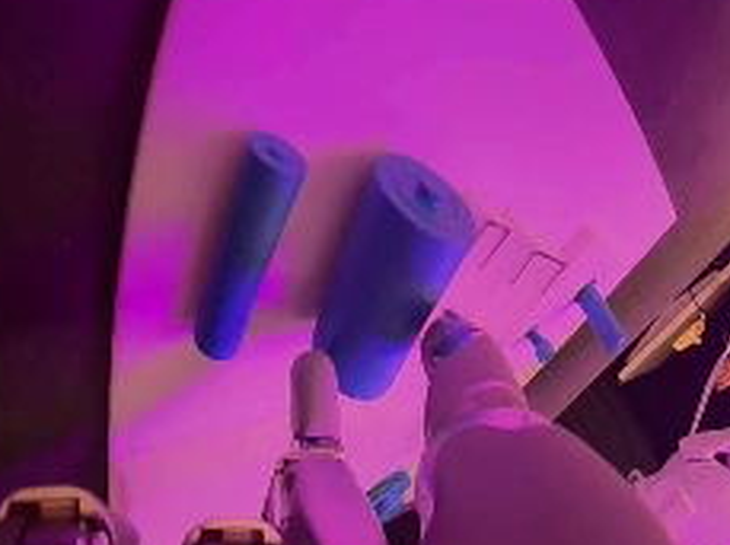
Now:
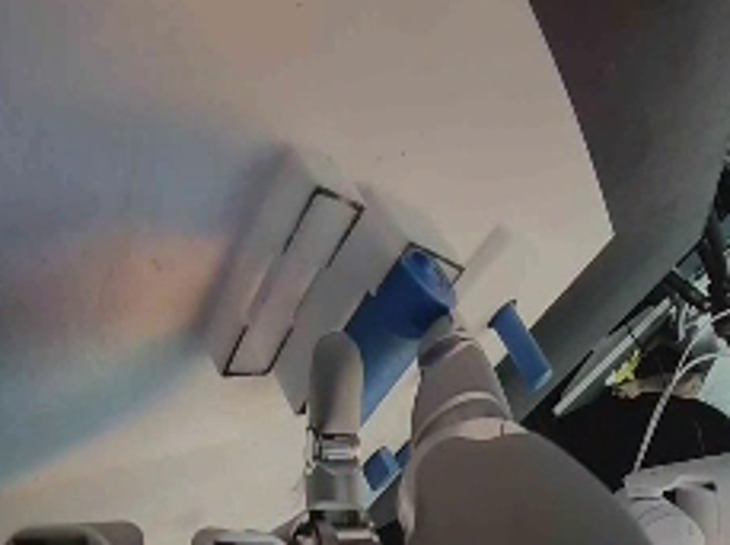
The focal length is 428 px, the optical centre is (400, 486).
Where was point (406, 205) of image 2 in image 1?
[526, 219]
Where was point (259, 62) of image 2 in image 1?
[456, 141]
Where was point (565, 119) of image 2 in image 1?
[638, 144]
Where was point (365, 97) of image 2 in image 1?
[510, 155]
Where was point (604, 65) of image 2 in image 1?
[667, 100]
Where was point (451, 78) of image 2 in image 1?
[562, 135]
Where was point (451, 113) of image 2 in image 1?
[560, 156]
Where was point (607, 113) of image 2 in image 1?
[669, 132]
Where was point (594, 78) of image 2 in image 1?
[660, 111]
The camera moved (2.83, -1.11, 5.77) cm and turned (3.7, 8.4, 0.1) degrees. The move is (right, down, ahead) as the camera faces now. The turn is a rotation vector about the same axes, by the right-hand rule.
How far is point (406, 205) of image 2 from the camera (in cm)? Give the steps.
Same point in image 1: (526, 219)
Lens distortion: too large to triangulate
Estimated depth: about 13.1 cm
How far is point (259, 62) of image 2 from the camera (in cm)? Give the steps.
Same point in image 1: (456, 141)
Lens distortion: too large to triangulate
Estimated depth: about 6.8 cm
